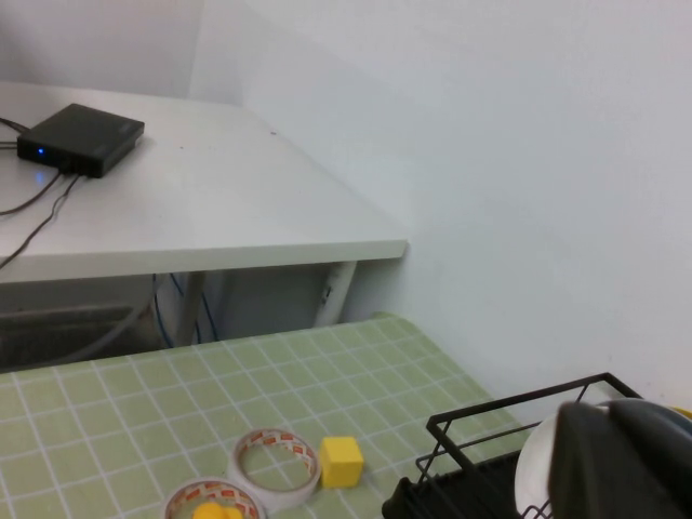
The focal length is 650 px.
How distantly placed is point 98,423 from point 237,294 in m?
0.824

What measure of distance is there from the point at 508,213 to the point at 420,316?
23.5 centimetres

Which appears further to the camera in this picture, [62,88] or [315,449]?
[62,88]

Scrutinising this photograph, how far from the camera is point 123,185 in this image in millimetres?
945

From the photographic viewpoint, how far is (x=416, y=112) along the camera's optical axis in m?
1.018

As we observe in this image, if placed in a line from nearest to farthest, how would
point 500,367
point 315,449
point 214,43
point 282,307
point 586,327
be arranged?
point 315,449
point 586,327
point 500,367
point 282,307
point 214,43

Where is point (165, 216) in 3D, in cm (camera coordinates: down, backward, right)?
(-7.8, -90.1, -24.4)

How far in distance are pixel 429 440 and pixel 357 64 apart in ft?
2.207

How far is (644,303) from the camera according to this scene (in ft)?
2.442

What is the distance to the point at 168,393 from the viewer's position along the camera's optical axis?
702 mm

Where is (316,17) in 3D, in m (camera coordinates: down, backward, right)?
(-0.469, -1.208, -0.050)

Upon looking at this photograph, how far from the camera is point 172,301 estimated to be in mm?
1749

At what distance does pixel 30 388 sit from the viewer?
0.661m

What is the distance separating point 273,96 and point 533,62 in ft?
2.151

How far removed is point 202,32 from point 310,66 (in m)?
0.471

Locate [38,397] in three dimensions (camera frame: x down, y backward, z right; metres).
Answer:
(0.122, -0.654, -0.302)

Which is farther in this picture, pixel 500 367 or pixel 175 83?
pixel 175 83

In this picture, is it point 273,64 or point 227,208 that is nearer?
point 227,208

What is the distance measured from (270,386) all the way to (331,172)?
562mm

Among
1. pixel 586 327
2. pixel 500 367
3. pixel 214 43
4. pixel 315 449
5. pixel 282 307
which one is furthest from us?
pixel 214 43

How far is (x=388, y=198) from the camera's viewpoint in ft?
3.574

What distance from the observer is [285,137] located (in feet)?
4.322

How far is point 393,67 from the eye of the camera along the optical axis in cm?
105.3
